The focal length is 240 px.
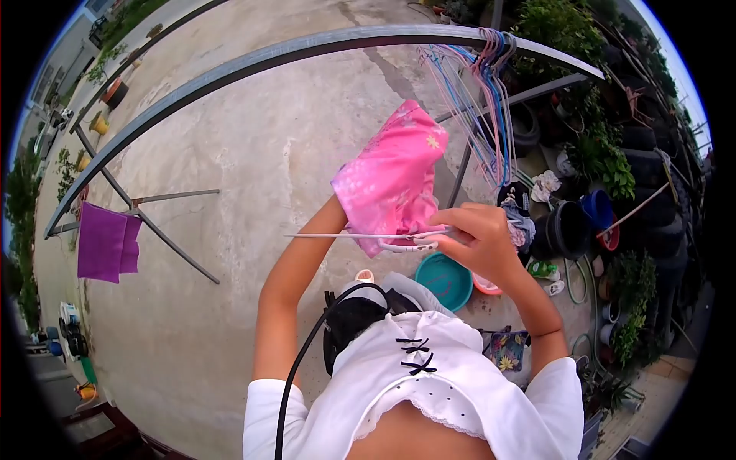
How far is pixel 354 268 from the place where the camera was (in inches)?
55.10

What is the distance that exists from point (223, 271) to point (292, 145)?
1.020 metres

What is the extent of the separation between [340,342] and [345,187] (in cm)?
32.4

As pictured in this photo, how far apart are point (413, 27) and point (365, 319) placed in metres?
0.527

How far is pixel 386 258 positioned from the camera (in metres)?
1.424

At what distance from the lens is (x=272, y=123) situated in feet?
5.402

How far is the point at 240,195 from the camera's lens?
1.510m

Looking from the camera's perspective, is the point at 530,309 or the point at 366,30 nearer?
the point at 366,30

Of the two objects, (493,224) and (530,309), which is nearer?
(493,224)

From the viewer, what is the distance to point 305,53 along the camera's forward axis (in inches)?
9.03

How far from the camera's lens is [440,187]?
1533 mm

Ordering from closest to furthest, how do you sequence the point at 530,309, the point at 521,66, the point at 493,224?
the point at 493,224 < the point at 530,309 < the point at 521,66

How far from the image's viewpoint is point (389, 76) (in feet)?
5.877

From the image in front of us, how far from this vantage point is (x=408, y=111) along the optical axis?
314 millimetres

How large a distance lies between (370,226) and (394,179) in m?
0.070

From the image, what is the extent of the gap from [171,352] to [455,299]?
2.212 m

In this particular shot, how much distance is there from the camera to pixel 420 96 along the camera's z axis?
1686mm

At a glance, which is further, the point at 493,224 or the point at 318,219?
the point at 318,219

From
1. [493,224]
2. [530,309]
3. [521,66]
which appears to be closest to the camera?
[493,224]

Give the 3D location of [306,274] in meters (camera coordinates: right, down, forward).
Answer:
(-0.079, 0.065, 0.318)

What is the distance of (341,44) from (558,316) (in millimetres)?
494

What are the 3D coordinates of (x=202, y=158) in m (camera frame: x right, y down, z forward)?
(-1.412, -0.608, 1.657)

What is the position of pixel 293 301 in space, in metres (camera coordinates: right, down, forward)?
(-0.097, 0.101, 0.303)
